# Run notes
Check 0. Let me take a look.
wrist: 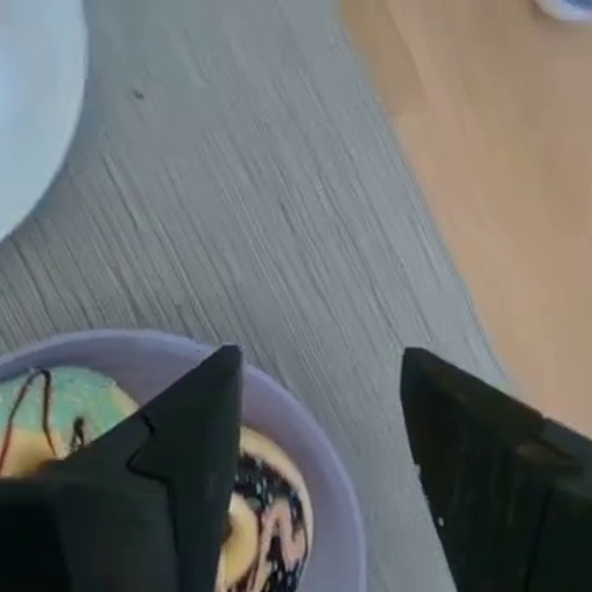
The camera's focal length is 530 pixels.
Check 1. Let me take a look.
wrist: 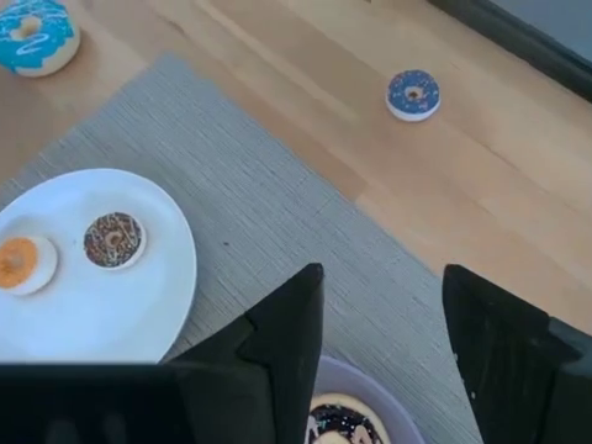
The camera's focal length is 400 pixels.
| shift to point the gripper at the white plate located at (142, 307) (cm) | left 18.2, then down 12.1 |
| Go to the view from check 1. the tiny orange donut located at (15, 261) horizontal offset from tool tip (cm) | left 28.5 |
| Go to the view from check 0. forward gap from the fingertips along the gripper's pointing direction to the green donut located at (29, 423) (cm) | 6.1 |
